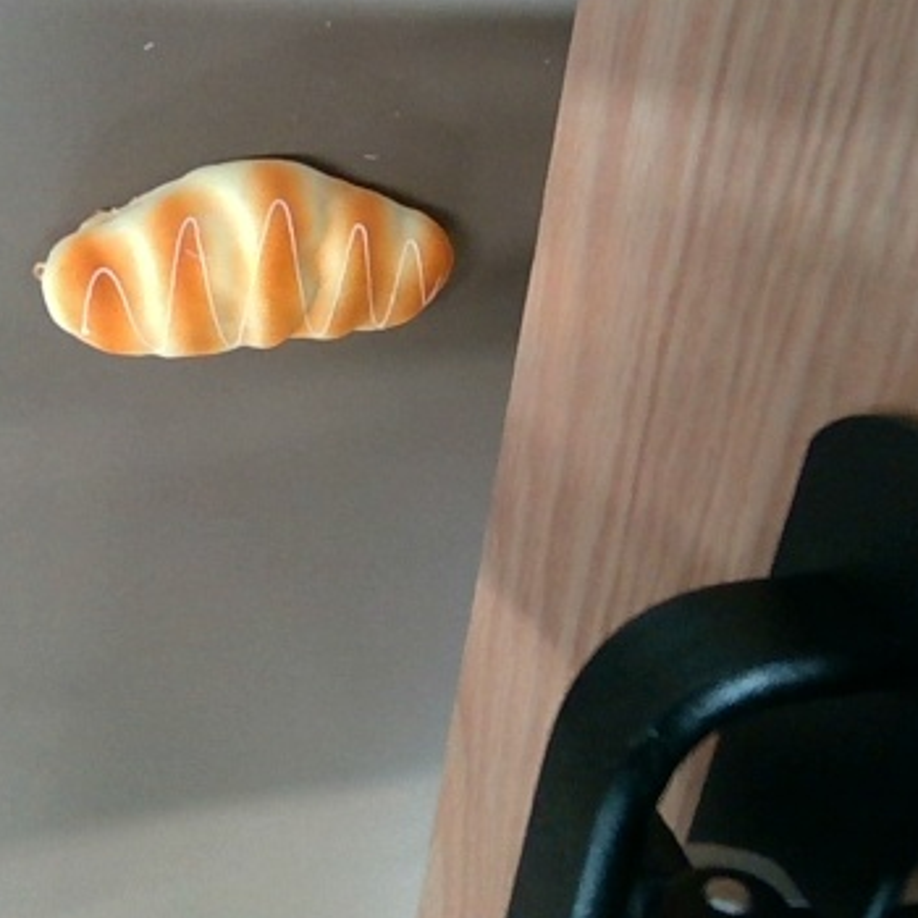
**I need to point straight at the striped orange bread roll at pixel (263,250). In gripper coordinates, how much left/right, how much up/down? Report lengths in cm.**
Go 0.4 centimeters left and 6.3 centimeters up.

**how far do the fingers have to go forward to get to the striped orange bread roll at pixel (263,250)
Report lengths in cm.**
Estimated 16.4 centimeters.

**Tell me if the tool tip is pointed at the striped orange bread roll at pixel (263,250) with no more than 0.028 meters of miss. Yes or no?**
No

